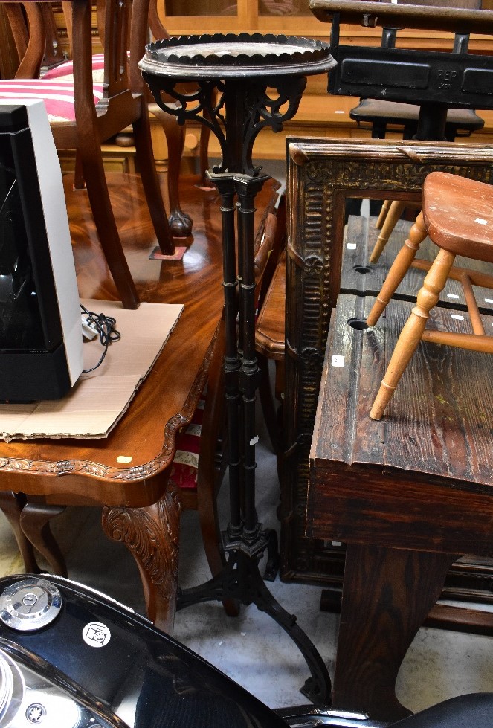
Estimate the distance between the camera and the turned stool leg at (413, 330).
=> The camera is 4.8 feet from the turned stool leg at (413, 330).
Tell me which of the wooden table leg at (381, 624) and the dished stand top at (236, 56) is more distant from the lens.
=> It's the wooden table leg.
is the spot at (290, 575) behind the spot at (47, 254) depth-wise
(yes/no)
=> yes
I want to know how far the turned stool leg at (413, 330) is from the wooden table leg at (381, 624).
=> About 1.7 feet.
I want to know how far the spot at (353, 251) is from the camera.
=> Roughly 6.6 feet from the viewpoint.
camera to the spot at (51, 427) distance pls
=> The depth is 5.7 feet.
